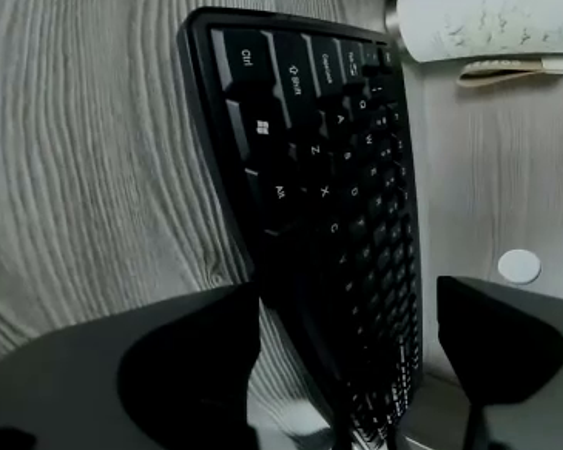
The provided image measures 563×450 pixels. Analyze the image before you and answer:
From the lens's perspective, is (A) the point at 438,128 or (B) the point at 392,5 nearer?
(B) the point at 392,5

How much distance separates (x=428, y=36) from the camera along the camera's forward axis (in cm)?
11.5

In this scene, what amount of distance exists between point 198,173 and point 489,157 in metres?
0.26

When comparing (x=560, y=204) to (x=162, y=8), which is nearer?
(x=162, y=8)

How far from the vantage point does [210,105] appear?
0.07 m

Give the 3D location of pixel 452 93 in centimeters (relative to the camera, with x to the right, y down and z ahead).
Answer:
(16.9, -13.1, 16.7)

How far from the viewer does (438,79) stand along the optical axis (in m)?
0.17

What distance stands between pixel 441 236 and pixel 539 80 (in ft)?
0.70

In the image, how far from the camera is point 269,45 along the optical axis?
67 millimetres

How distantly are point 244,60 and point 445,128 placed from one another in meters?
0.23

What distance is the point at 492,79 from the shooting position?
110 mm

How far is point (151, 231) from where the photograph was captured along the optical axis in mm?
90

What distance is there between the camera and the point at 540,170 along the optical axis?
12.9cm

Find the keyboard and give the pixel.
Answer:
[330,199]

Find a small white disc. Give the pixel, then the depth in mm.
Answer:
(520, 264), 181 mm

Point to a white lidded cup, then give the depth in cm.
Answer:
(523,13), 5.2 cm

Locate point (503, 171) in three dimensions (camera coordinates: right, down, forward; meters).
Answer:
(0.220, -0.045, 0.161)

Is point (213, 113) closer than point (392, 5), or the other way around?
point (213, 113)

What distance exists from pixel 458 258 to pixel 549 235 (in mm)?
116

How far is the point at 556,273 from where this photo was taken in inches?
5.82
